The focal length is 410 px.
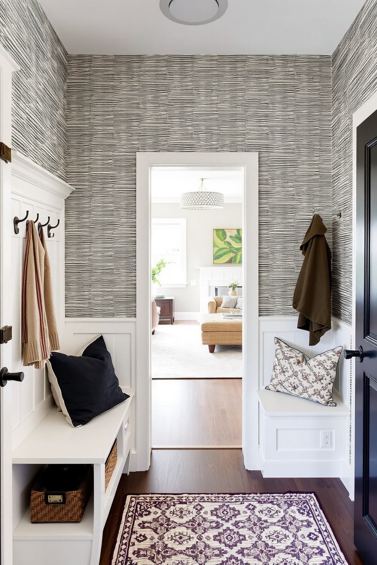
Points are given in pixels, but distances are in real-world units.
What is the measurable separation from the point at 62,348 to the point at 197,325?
18.4 ft

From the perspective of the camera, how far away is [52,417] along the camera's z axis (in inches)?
90.0

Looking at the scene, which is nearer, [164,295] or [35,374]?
[35,374]

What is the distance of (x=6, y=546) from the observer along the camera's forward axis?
1.54 m

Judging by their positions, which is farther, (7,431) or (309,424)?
(309,424)

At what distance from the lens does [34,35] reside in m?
2.11

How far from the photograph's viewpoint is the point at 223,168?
109 inches

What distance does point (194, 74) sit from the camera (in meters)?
2.72

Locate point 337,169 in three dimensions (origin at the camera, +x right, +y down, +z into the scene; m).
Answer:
(0.97, -0.74, 2.64)

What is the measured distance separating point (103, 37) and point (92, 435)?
234cm

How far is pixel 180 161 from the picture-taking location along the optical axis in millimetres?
2703

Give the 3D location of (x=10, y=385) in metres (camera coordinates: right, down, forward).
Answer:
(-0.70, 0.41, 1.59)

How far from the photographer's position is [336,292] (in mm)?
2719

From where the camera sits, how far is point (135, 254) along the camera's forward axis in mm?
2725

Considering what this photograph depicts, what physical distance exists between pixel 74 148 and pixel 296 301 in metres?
1.79

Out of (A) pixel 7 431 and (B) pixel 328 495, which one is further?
(B) pixel 328 495

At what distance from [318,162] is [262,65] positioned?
754 mm

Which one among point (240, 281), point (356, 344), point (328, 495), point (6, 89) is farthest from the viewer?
point (240, 281)

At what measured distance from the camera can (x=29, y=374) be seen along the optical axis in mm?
2070

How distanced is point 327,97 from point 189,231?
6089mm

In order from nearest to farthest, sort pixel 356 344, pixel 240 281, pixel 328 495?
pixel 356 344, pixel 328 495, pixel 240 281

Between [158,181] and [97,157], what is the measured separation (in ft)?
13.6

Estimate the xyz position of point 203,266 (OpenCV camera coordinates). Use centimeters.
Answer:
(32, -34, 876)
